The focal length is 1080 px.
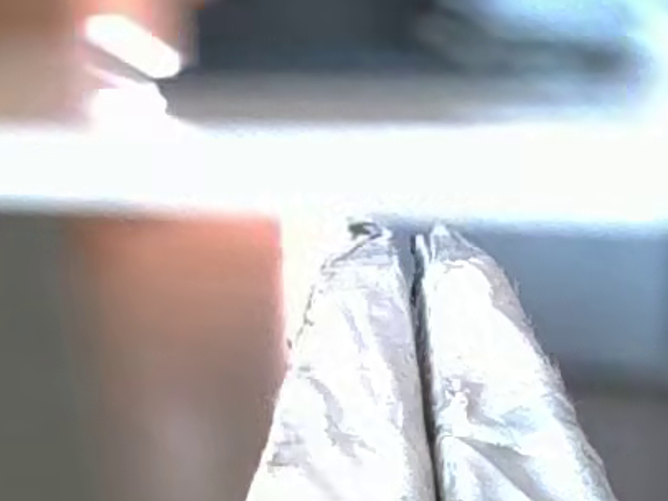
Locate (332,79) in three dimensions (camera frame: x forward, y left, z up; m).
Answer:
(0.698, 0.000, 0.108)

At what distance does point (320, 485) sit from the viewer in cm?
9.2

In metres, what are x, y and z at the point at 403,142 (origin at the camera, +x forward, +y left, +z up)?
(0.535, -0.035, 0.052)

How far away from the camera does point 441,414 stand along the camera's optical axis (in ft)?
0.34

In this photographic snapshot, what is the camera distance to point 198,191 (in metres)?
0.57

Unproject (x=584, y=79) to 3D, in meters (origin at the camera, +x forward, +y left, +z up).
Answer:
(0.652, -0.150, 0.101)

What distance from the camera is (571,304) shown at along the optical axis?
2330mm

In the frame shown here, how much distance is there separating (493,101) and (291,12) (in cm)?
20.5

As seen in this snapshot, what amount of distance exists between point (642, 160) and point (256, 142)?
0.19 meters

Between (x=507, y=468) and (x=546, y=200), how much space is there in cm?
43.7

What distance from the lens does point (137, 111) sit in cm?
63.1

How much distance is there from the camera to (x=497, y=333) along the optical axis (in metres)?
0.12

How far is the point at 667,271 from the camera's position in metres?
2.25

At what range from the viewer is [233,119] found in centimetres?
58.9

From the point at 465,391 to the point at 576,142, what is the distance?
0.42m

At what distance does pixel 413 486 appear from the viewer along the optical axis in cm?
9.3
